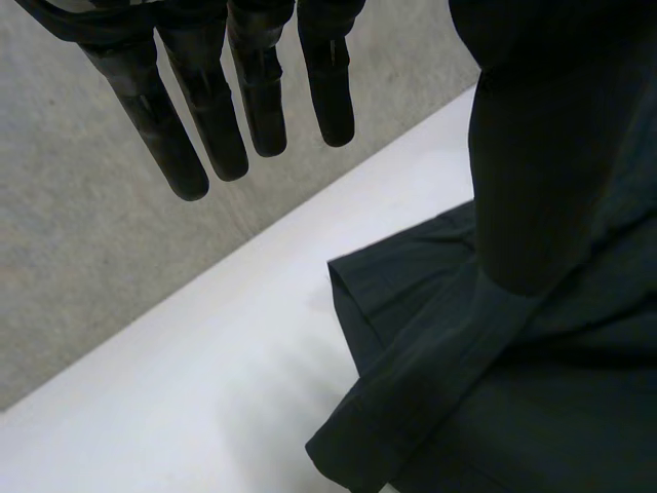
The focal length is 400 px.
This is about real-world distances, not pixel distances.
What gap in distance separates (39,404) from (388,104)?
766mm

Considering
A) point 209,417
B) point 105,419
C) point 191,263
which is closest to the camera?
point 209,417

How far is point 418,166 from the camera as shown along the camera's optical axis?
62.3 centimetres

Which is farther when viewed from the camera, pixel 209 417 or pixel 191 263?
pixel 191 263

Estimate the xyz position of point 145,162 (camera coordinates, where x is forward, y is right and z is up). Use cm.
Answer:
(60.8, -27.9, 13.2)

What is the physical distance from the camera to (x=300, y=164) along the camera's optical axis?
74.0 cm

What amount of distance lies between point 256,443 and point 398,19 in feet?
2.67

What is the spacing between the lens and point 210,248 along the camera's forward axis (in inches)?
26.71

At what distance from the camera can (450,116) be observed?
78.9cm

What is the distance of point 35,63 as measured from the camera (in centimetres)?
52.3

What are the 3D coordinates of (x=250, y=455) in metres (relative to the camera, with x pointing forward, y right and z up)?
(0.278, -0.054, -0.143)

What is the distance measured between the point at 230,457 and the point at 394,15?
2.697 ft

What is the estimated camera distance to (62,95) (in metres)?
0.54

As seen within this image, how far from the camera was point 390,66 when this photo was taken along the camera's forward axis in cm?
80.7

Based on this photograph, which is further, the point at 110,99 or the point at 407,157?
the point at 407,157

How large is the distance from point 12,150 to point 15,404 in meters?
0.35

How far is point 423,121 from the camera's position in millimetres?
857
